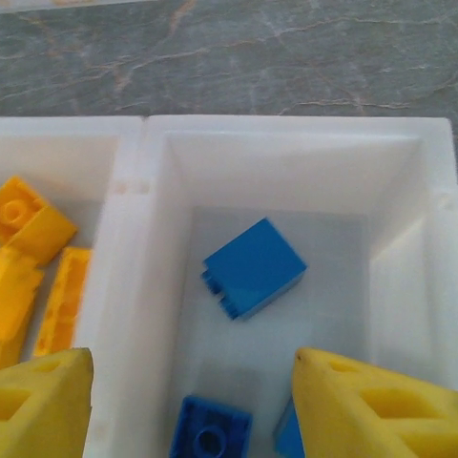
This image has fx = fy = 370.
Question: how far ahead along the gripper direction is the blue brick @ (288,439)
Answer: About 2.8 centimeters, forward only.

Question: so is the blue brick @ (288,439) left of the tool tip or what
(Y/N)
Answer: N

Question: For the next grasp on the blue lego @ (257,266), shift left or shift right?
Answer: Right!

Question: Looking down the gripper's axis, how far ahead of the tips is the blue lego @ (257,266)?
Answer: Around 8.2 centimeters forward.

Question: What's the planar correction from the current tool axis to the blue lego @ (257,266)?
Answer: It's 3.0 centimeters right and 2.2 centimeters down.

